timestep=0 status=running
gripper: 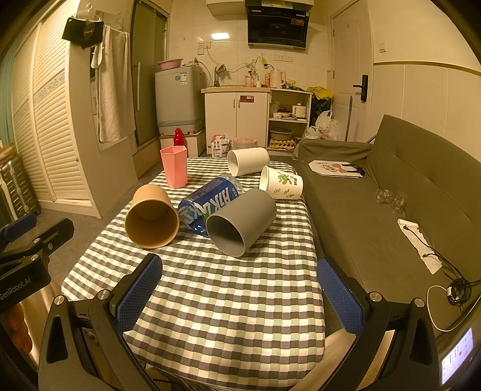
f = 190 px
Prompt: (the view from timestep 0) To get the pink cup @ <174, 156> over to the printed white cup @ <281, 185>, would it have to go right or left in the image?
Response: Right.

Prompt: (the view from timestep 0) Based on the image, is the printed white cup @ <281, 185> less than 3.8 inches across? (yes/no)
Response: Yes.

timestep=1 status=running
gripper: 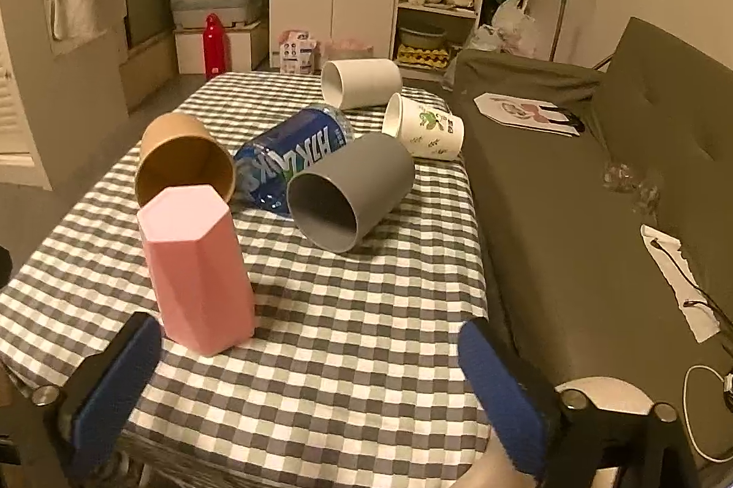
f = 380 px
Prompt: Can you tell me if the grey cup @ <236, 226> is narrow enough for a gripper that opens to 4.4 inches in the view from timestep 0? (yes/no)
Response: Yes.

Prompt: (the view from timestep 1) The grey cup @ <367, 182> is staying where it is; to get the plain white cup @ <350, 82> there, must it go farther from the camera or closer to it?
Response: Closer.

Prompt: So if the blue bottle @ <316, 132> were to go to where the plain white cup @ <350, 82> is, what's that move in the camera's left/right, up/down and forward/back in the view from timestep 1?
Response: 1.8 inches right, 3.9 inches up, 5.6 inches forward.

